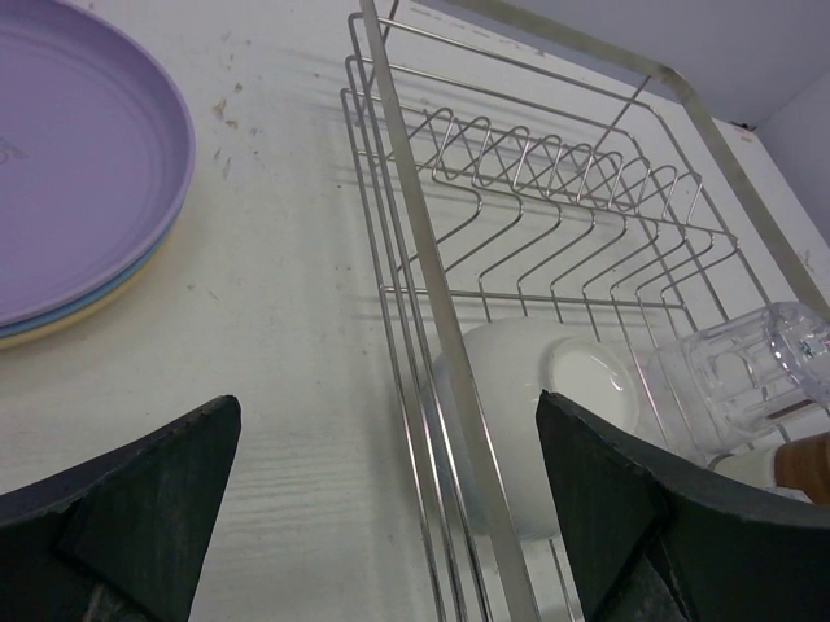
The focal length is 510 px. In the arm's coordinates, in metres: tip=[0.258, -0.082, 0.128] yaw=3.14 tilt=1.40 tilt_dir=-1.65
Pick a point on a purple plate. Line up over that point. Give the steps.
Purple plate: at (96, 128)
Where the gripper would land: (300, 486)
Gap right in the image ≈ -0.132 m
Gap up in the image ≈ 0.161 m
Image right, in the arm's axes = (cos(yaw), sin(yaw)) = (cos(3.14), sin(3.14)) = (-1.000, 0.002)
Image up, in the arm's axes = (-sin(yaw), cos(yaw)) = (-0.002, -1.000)
Move = gap right · image right + gap up · image up = -0.132 · (-1.000, 0.002) + 0.161 · (-0.002, -1.000) = (0.132, -0.161) m
New position = tip + move = (0.258, -0.082) + (0.132, -0.161) = (0.390, -0.243) m
Distance to move = √(0.132² + (-0.161)²) = 0.208 m
Lined up before moving (within 0.02 m)? 0.208 ≥ 0.02, so no
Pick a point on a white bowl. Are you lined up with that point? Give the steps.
White bowl: at (523, 357)
Where the gripper would land: (300, 486)
Gap right in the image ≈ 0.079 m
Gap up in the image ≈ 0.049 m
Image right, in the arm's axes = (cos(yaw), sin(yaw)) = (cos(3.14), sin(3.14)) = (-1.000, 0.002)
Image up, in the arm's axes = (-sin(yaw), cos(yaw)) = (-0.002, -1.000)
Move = gap right · image right + gap up · image up = 0.079 · (-1.000, 0.002) + 0.049 · (-0.002, -1.000) = (-0.079, -0.049) m
New position = tip + move = (0.258, -0.082) + (-0.079, -0.049) = (0.179, -0.131) m
Distance to move = √((-0.079)² + (-0.049)²) = 0.093 m
Lined up (within 0.02 m)? 0.093 ≥ 0.02, so no
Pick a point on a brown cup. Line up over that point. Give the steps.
Brown cup: at (802, 460)
Where the gripper would land: (300, 486)
Gap right in the image ≈ 0.264 m
Gap up in the image ≈ 0.018 m
Image right, in the arm's axes = (cos(yaw), sin(yaw)) = (cos(3.14), sin(3.14)) = (-1.000, 0.002)
Image up, in the arm's axes = (-sin(yaw), cos(yaw)) = (-0.002, -1.000)
Move = gap right · image right + gap up · image up = 0.264 · (-1.000, 0.002) + 0.018 · (-0.002, -1.000) = (-0.264, -0.017) m
New position = tip + move = (0.258, -0.082) + (-0.264, -0.017) = (-0.006, -0.099) m
Distance to move = √((-0.264)² + (-0.017)²) = 0.265 m
Lined up before moving (within 0.02 m)? 0.265 ≥ 0.02, so no
